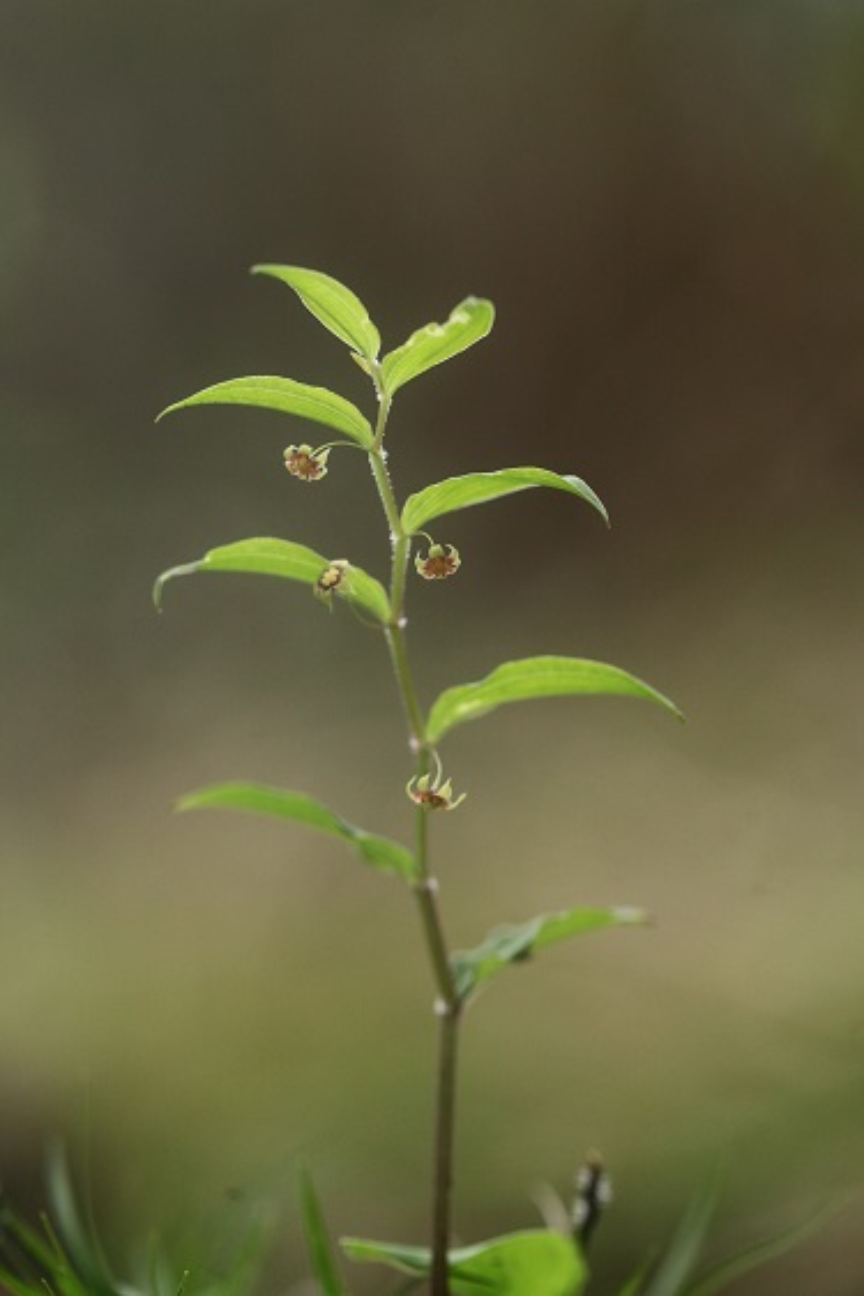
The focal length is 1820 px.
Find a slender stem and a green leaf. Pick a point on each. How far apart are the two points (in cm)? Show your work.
Slender stem: at (425, 875), depth ≈ 32.8 cm
Green leaf: at (533, 688), depth ≈ 31.6 cm
Difference across the image ≈ 3.9 cm
Depth difference = 32.8 - 31.6 = 1.2 cm
Total distance = √(difference across the image² + depth difference²) = √(3.9² + 1.2²) = 4.1 cm
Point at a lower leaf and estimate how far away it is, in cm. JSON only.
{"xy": [305, 815], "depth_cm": 32.8}
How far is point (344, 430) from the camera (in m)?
0.33
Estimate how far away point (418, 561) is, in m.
0.33
